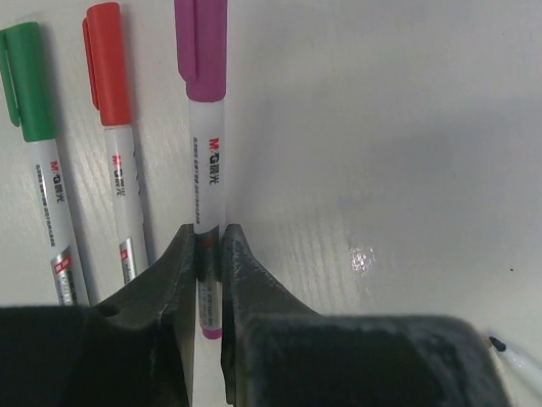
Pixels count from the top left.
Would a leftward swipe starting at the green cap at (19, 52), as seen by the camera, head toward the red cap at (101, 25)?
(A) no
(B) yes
A
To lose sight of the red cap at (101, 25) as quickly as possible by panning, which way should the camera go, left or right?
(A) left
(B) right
B
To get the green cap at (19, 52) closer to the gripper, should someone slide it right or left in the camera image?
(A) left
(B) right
B
